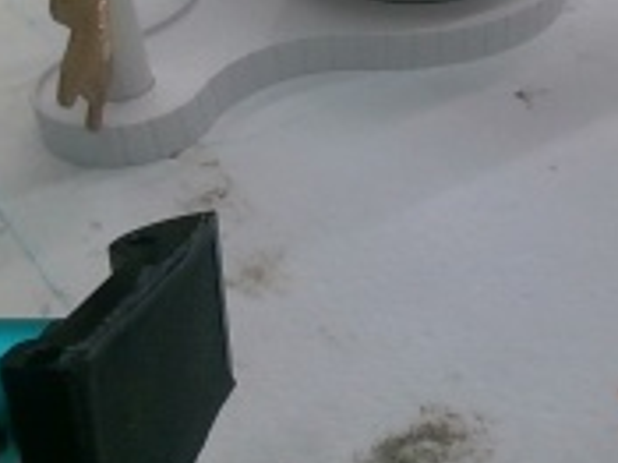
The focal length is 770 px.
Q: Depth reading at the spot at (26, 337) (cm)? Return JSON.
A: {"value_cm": 8.4}
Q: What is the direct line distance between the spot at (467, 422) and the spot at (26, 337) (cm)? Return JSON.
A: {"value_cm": 12.2}
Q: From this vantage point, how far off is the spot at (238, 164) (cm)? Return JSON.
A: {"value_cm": 26.2}
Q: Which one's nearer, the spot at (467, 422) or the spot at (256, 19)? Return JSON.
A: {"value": "spot at (467, 422)"}
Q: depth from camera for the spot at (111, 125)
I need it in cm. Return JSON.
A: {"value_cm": 26.0}
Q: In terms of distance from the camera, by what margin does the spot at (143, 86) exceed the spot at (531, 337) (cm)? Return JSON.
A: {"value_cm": 7.7}
